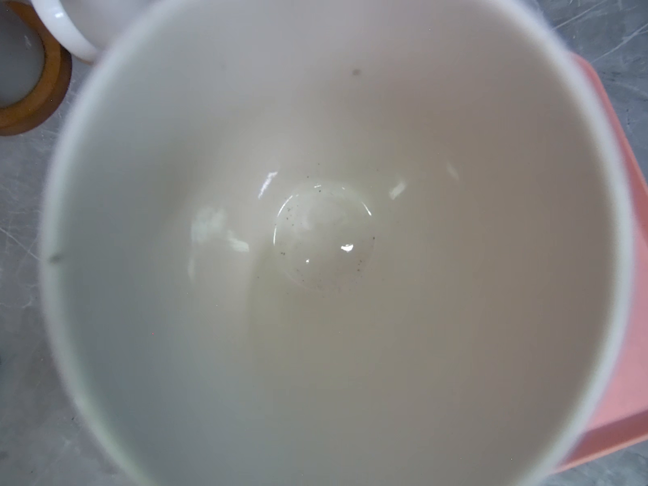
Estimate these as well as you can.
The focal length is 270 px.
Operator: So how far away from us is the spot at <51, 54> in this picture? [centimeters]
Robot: 22.6 cm
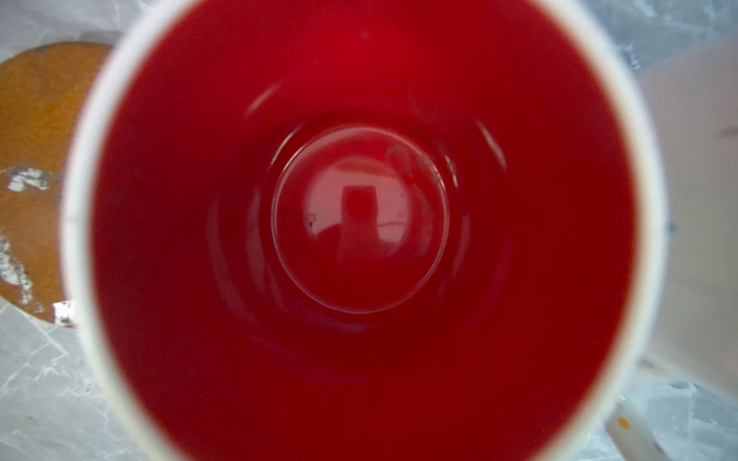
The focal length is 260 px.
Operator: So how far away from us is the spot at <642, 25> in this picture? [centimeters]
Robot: 12.9 cm
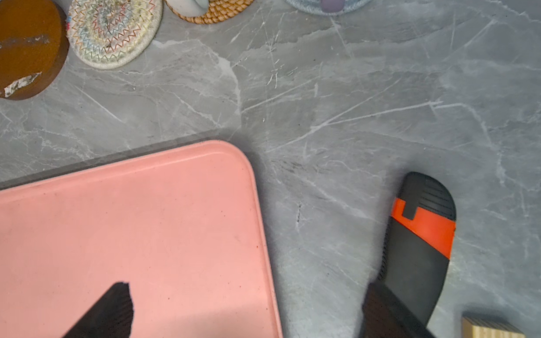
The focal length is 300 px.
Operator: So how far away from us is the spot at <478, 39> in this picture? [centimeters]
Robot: 22.6 cm
